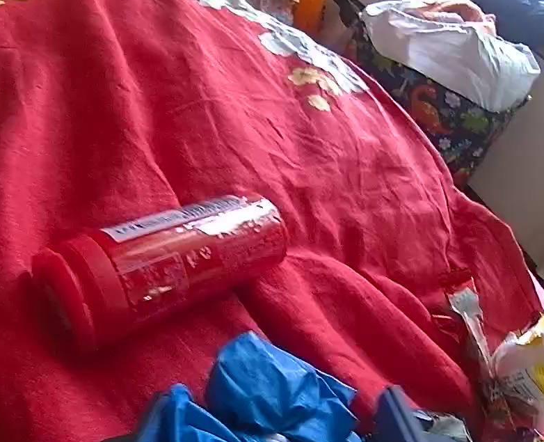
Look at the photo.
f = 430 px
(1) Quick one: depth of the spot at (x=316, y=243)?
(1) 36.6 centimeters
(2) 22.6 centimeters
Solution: (2)
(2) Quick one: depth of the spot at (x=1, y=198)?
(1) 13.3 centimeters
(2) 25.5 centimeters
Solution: (1)
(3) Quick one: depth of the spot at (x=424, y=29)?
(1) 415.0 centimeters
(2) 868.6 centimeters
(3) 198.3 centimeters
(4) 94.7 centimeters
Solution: (4)
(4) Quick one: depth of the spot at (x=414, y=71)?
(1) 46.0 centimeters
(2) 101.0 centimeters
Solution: (2)
